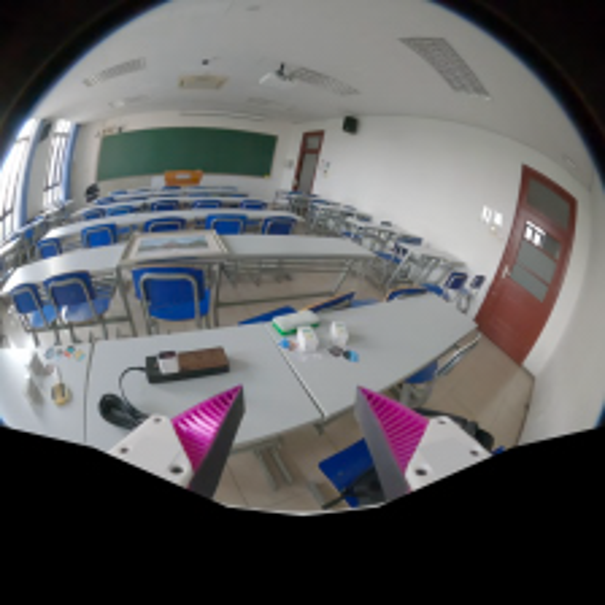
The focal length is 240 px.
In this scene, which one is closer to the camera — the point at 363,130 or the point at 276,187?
the point at 363,130

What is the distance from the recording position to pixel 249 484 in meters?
0.894

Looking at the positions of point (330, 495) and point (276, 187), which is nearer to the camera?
point (330, 495)

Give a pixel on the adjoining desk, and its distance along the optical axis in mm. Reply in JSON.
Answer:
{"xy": [406, 338], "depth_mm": 897}

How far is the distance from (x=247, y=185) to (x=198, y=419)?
7744 millimetres

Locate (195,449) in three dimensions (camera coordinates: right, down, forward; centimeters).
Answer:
(-4.3, 5.9, 7.3)

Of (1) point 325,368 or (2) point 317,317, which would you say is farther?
(2) point 317,317

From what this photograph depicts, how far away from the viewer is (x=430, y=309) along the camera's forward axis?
121.5cm

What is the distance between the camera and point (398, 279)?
3721mm

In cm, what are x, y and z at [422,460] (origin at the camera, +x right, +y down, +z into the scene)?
(4.3, 5.8, 6.2)

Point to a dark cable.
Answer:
(122, 409)

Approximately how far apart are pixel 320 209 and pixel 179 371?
15.451 feet

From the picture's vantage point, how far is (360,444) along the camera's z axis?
806 millimetres

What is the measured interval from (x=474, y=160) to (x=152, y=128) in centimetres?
749.9

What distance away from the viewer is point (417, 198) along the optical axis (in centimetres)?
355.2

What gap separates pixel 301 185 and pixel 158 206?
206.61 inches

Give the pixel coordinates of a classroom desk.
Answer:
[179,406]

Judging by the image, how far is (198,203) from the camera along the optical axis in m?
2.475

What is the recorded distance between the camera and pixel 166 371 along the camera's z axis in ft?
1.570

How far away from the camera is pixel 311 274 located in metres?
3.269
